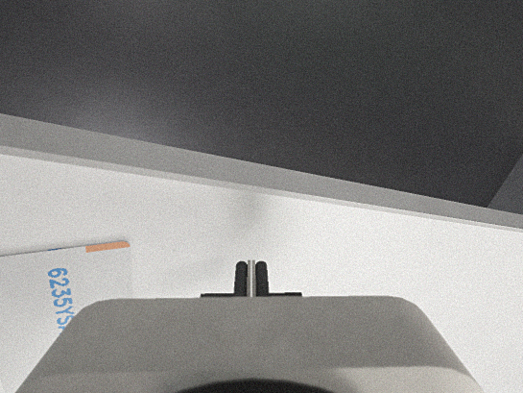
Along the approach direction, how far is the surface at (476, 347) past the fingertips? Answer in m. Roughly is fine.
Looks like 0.13 metres.
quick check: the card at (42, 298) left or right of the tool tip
For the card at (42, 298), it's left.
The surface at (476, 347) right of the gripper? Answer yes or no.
Yes.
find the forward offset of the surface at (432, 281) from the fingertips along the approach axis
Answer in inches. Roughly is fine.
Approx. 3 inches.
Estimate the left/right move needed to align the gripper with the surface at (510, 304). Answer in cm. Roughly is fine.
Should be 22 centimetres right.
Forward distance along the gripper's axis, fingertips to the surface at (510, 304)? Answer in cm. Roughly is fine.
I'd say 12 centimetres.
